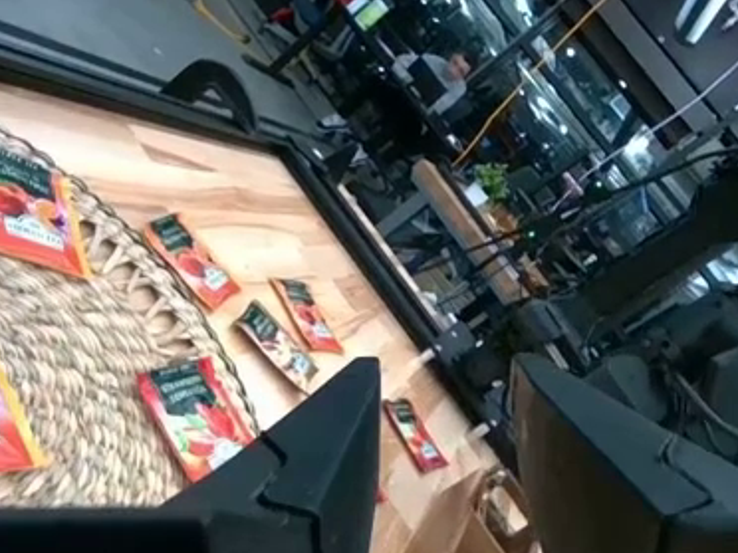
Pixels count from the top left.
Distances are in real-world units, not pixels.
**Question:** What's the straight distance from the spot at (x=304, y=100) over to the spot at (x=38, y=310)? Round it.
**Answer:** 3.8 metres

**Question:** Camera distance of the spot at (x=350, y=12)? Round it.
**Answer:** 3.7 metres

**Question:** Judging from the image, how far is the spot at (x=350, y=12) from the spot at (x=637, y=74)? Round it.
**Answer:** 1.7 metres

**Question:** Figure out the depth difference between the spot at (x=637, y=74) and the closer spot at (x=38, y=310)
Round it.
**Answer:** 3.2 metres

